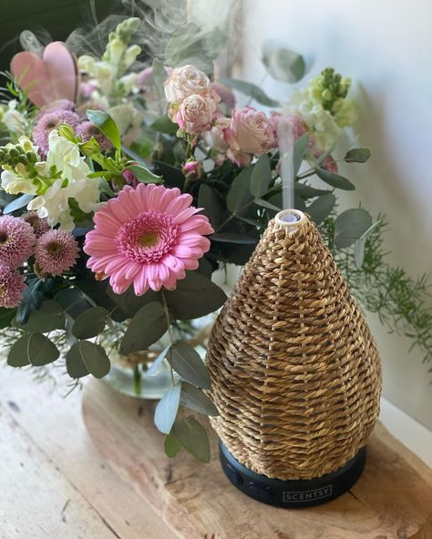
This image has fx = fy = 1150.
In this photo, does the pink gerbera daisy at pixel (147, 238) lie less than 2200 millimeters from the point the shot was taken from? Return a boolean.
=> true
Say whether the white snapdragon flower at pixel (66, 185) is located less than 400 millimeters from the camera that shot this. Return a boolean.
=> false
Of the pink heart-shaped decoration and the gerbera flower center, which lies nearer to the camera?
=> the gerbera flower center
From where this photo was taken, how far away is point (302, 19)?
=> 1120 millimeters
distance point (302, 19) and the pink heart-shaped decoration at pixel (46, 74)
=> 253 millimeters
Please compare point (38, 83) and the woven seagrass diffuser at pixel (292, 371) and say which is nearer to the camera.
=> the woven seagrass diffuser at pixel (292, 371)
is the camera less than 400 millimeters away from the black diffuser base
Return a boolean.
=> false
